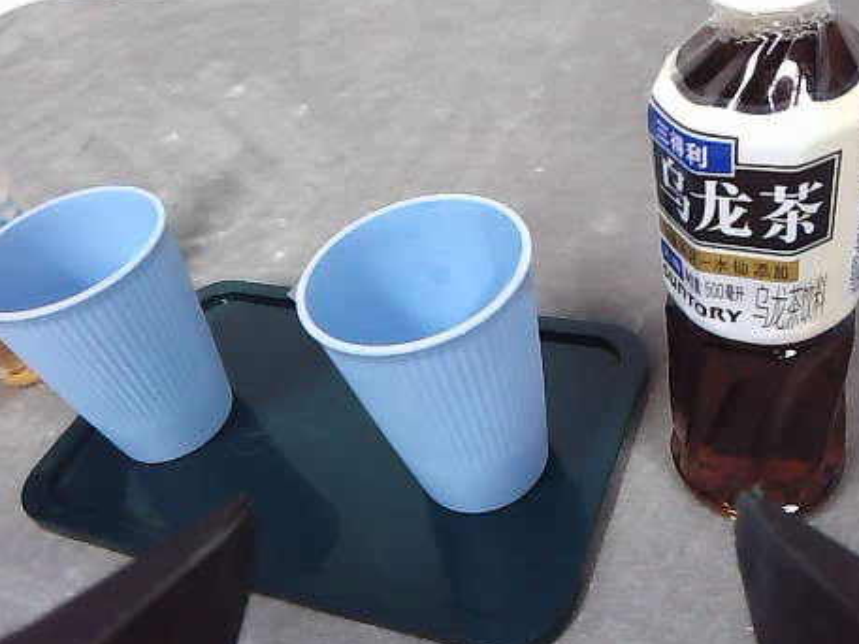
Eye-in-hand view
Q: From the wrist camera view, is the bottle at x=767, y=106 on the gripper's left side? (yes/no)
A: No
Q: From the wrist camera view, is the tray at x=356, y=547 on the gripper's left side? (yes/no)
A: Yes
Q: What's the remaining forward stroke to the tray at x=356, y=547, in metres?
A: 0.176 m
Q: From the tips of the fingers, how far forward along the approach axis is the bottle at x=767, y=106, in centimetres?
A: 9.8 cm
